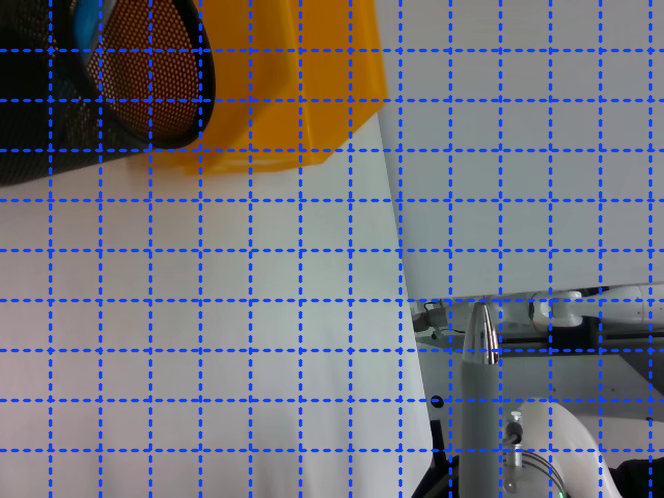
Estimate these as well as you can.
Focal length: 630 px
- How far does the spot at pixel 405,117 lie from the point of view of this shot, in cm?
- around 76.6 centimetres
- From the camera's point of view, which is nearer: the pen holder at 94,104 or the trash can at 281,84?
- the pen holder
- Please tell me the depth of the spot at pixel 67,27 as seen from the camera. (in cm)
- around 21.7 centimetres
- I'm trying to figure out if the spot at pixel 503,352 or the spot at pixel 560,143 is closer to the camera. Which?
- the spot at pixel 560,143
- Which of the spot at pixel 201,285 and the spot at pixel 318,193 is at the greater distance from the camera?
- the spot at pixel 318,193
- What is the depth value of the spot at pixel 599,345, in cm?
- around 190.4 centimetres
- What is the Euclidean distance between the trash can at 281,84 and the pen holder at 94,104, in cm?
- around 12.1 centimetres
